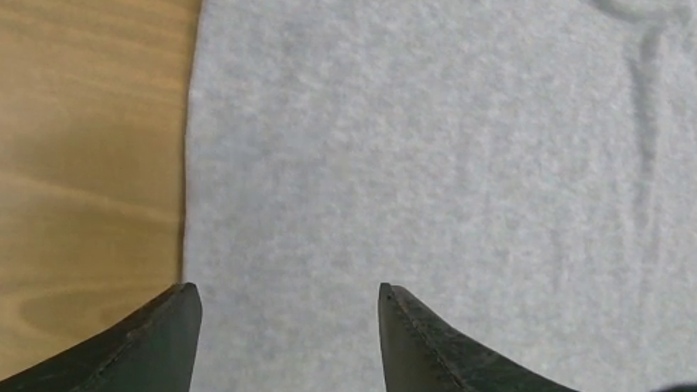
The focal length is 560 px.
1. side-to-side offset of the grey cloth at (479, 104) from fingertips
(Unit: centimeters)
I'd say 10.2 centimeters right.
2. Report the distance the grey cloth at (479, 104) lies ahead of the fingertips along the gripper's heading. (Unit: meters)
Estimated 0.172 meters.
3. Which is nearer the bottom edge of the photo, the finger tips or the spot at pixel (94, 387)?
The spot at pixel (94, 387) is nearer the bottom of the photo than the finger tips.
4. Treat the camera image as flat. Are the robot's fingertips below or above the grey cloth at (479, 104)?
In the camera image, the robot's fingertips are below the grey cloth at (479, 104).
